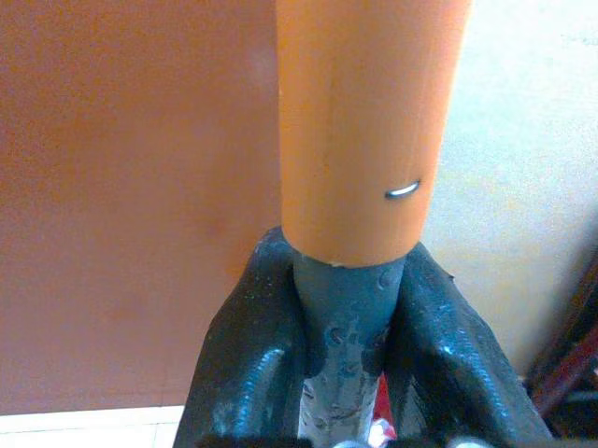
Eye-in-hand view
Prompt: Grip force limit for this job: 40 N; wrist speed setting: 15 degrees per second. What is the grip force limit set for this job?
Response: 40 N

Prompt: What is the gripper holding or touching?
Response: A rod with an orange upper part

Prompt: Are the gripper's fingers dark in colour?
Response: Yes, they are dark

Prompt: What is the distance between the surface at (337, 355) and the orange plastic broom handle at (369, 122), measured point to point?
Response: roughly 0.043 m

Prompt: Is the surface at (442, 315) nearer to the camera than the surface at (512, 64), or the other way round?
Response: the surface at (442, 315)

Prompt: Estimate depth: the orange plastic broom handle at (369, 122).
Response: roughly 0.055 m

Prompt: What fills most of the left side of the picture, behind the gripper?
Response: A flat reddish-brown panel

